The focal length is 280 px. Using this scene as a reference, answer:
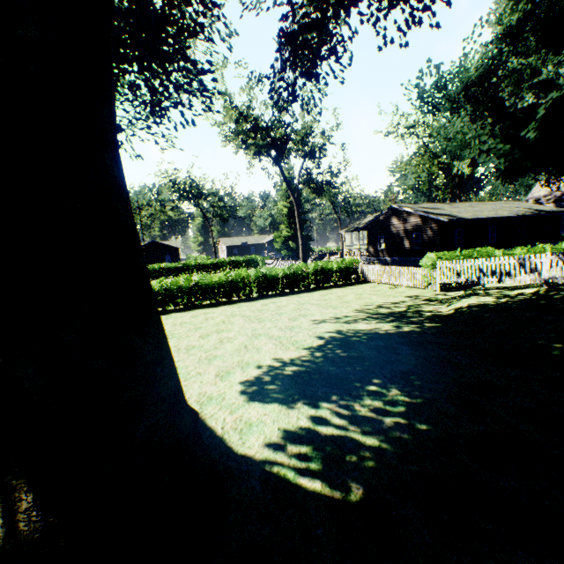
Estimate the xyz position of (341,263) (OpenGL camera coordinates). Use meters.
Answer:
(4.56, 1.38, -21.61)

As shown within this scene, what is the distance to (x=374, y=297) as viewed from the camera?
1636 centimetres

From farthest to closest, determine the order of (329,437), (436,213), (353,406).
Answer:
1. (436,213)
2. (353,406)
3. (329,437)

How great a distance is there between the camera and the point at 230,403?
6363 mm

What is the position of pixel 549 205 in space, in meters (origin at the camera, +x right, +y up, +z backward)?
(46.50, 13.25, -49.03)

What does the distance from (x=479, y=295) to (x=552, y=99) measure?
1432cm

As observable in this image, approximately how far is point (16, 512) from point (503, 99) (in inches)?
1069

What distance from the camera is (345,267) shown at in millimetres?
21531

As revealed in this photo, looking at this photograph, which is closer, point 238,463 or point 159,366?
point 159,366

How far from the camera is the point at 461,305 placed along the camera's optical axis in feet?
39.5

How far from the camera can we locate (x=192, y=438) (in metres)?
3.48

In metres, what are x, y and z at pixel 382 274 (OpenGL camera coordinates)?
(7.20, 0.53, -20.11)

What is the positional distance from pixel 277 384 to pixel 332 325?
5.09 metres

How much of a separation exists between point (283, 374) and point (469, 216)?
26.9 m

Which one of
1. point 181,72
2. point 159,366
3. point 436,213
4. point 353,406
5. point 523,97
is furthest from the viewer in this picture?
point 436,213

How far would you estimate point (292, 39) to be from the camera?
11383 mm

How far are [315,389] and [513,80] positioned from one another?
78.2 feet

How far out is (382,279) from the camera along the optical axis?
797 inches

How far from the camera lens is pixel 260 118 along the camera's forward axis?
1192 inches

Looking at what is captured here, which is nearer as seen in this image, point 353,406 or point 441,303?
point 353,406

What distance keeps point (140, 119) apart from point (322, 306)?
11.2 m

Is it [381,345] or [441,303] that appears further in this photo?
[441,303]

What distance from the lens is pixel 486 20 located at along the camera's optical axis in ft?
63.4
